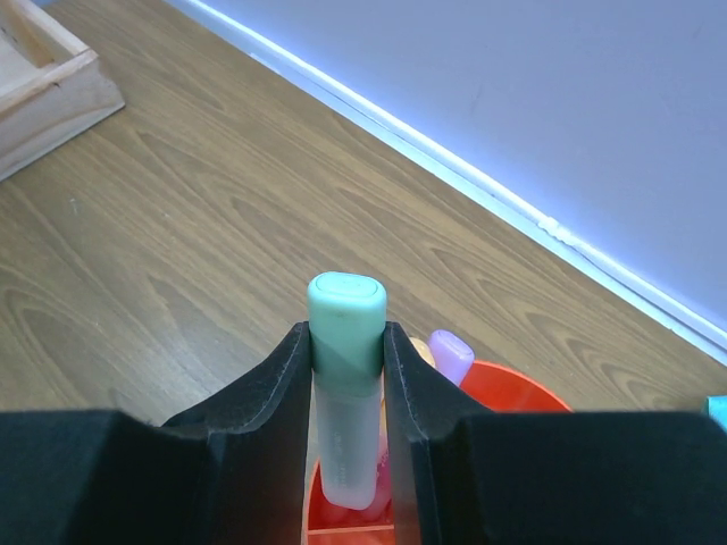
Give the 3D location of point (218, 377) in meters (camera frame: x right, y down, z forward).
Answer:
(-0.104, 0.072, 0.314)

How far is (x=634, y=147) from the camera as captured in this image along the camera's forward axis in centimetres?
31.2

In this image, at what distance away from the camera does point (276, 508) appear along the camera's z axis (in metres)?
0.082

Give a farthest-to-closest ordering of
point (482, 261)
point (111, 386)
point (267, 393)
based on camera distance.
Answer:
point (482, 261) > point (111, 386) > point (267, 393)

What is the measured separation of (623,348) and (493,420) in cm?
36.5

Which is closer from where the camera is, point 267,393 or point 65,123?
point 267,393

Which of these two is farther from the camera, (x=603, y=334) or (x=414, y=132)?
(x=414, y=132)

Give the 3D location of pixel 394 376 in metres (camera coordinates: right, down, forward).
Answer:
(0.006, 0.022, 0.098)

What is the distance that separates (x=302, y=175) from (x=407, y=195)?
0.096 metres

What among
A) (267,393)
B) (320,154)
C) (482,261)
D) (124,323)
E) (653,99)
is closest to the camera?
(267,393)

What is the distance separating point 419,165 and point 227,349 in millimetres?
237

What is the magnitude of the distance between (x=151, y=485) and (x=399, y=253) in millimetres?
332

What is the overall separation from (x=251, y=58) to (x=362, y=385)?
1.432 feet

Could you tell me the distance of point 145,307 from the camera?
13.17 inches

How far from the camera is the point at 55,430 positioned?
3.4 cm

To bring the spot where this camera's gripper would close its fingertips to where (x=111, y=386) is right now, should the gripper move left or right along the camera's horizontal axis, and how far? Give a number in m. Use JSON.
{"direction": "left", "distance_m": 0.170}

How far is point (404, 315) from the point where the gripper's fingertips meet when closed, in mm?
199

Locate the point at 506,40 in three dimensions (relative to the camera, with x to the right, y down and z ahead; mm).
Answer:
(101, -169, 319)

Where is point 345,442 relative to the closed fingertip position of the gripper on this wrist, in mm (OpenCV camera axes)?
(-2, 43, 19)

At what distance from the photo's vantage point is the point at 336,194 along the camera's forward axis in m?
0.394

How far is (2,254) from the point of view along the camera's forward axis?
0.348 metres

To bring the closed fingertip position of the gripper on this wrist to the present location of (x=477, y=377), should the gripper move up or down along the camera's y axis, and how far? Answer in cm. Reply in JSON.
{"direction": "down", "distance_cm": 3.5}

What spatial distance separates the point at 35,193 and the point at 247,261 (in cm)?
19.7

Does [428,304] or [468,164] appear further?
[468,164]

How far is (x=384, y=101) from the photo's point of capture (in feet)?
1.448

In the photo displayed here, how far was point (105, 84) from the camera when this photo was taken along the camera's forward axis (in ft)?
1.305

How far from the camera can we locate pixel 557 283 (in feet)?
1.199
